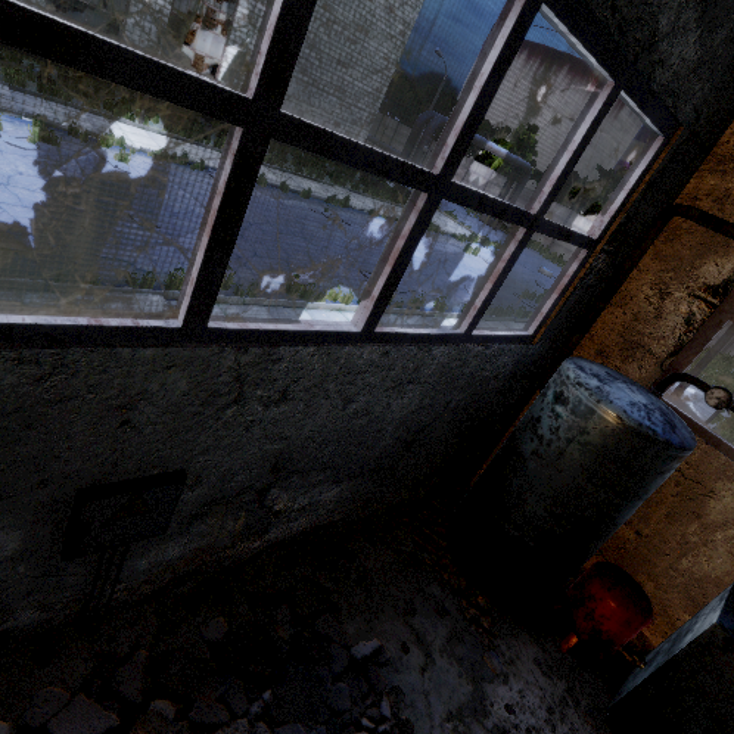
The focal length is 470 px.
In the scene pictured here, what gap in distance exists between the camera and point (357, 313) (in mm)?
3427

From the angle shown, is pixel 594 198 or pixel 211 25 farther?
pixel 594 198

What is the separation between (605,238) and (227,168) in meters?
4.11

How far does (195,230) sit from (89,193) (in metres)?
2.31

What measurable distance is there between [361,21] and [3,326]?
29868mm

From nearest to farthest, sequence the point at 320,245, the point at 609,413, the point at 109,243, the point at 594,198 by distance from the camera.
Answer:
1. the point at 609,413
2. the point at 109,243
3. the point at 320,245
4. the point at 594,198

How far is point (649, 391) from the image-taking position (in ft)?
16.8

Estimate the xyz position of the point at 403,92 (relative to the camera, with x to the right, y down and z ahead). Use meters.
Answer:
(4.40, -33.62, 54.98)

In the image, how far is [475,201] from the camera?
10.6 ft

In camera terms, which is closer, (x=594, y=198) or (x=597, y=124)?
(x=597, y=124)

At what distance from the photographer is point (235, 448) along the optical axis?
11.1 ft

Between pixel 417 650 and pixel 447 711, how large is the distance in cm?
51

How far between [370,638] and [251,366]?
3134 millimetres

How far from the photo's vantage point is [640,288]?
18.0 ft

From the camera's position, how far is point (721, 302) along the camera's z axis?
498 cm

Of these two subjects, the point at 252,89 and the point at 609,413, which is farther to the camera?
the point at 609,413

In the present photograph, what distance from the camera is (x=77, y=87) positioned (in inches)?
639

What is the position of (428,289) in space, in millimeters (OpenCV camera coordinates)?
(1984, -2566, 15189)

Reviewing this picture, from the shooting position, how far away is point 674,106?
12.8ft

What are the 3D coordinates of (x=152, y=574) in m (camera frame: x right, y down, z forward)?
(-1.66, 1.58, 3.77)

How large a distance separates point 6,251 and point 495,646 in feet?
28.2

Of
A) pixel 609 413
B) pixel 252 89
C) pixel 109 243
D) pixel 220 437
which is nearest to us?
pixel 252 89

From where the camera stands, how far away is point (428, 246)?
20669 mm
